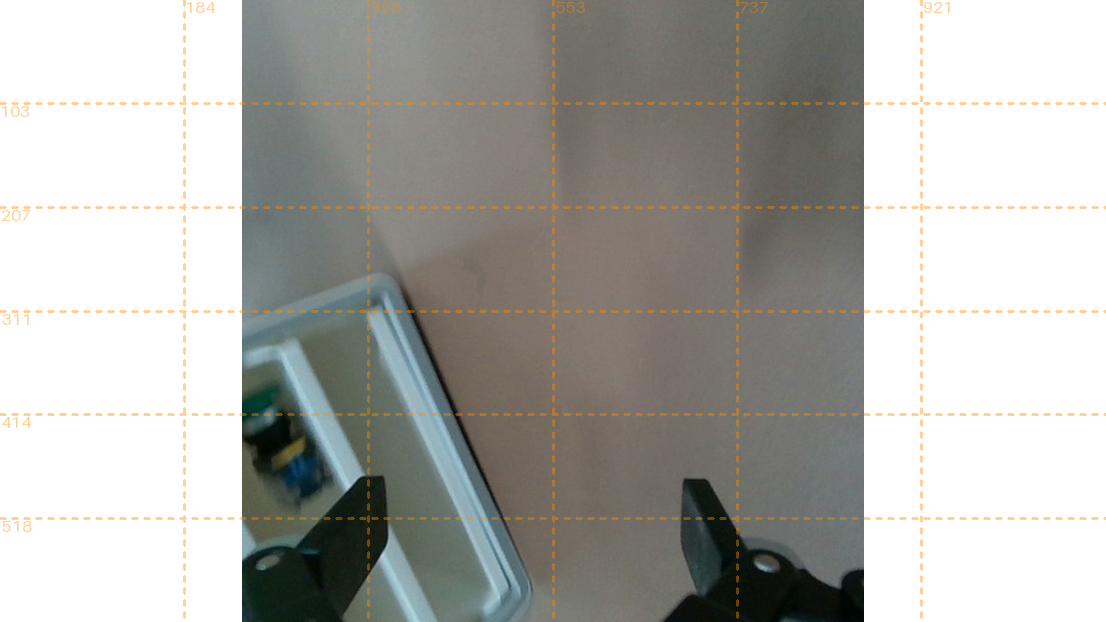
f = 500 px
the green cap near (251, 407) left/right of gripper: left
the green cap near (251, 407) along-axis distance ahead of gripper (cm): 14.7
